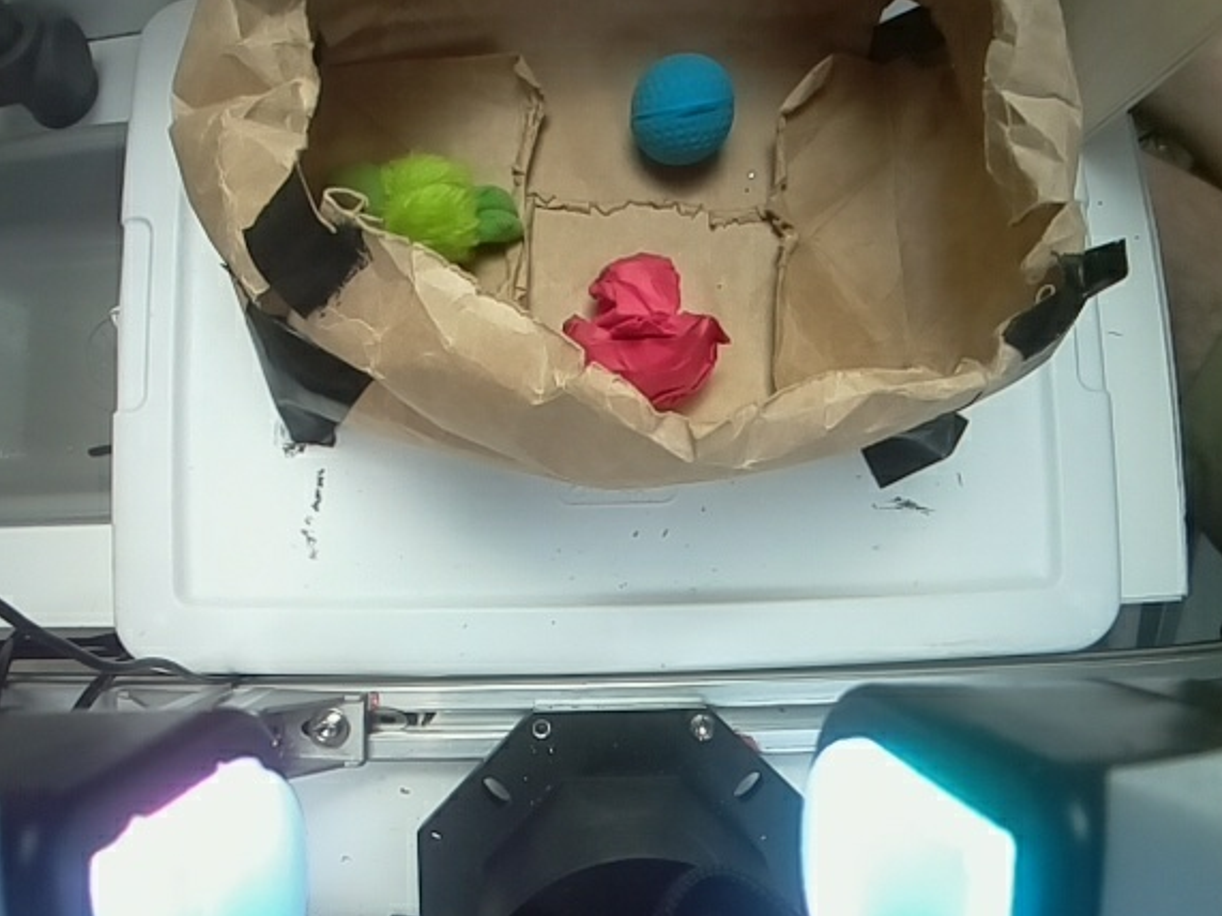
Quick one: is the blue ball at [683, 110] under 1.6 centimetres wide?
no
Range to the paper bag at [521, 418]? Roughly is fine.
approximately 18 centimetres
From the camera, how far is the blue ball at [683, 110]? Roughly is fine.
approximately 26 centimetres
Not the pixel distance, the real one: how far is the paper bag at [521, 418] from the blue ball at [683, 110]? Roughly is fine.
approximately 17 centimetres
